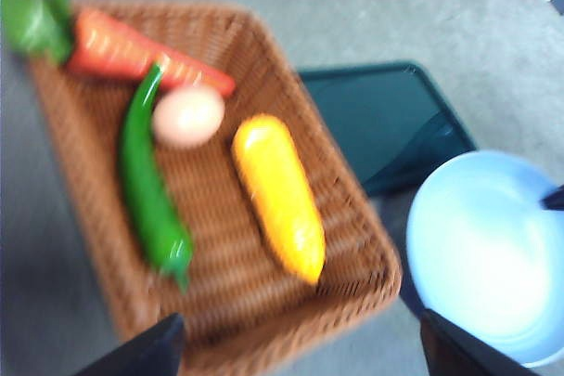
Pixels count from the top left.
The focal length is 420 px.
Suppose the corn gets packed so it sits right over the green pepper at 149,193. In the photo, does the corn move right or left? left
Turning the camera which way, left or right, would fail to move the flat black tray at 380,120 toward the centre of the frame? left
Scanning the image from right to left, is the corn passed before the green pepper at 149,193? yes
